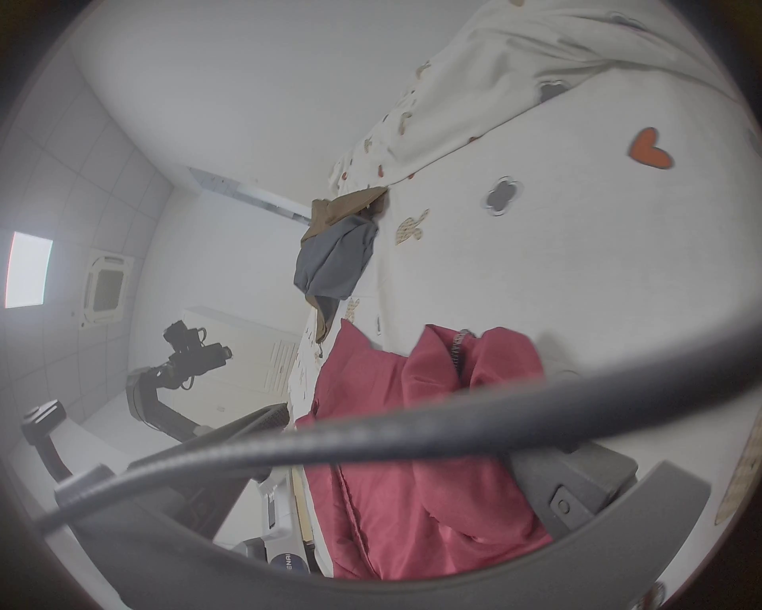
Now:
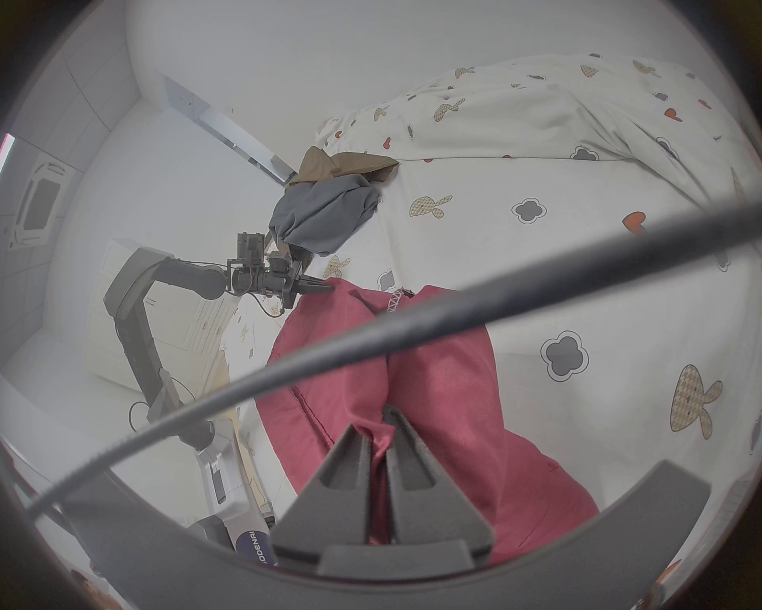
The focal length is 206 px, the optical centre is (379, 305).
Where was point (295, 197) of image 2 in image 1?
[306, 253]
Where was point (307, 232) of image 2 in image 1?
[322, 282]
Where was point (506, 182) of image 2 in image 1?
[475, 171]
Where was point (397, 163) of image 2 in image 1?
[386, 190]
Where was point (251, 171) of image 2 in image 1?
[295, 227]
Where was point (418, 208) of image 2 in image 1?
[402, 233]
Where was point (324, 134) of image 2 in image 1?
[334, 179]
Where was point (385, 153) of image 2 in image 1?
[380, 181]
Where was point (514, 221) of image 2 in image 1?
[486, 216]
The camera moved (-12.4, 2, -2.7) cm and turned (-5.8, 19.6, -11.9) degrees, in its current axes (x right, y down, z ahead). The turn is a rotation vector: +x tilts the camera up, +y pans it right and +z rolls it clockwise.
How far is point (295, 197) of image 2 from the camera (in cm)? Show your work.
Same point in image 1: (306, 253)
Lens distortion: too large to triangulate
Estimated depth ≈ 47.4 cm
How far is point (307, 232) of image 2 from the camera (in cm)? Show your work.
Same point in image 1: (322, 282)
Lens distortion: small
Without the rotation = (322, 282) rotated by (5.8, -19.6, 11.9) degrees = (243, 233)
Disparity in x = 243 − 307 = -64 px
Pixels from centre = 243 − 379 = -136 px
Depth = (focal length × move right − pixels from centre × move ahead) / disparity = (206 × (-12.4) − (-136) × (-2.7)) / (-64) = (-2554.4 − 367.2) / (-64) = -2921.6 / (-64) = 45.6 cm
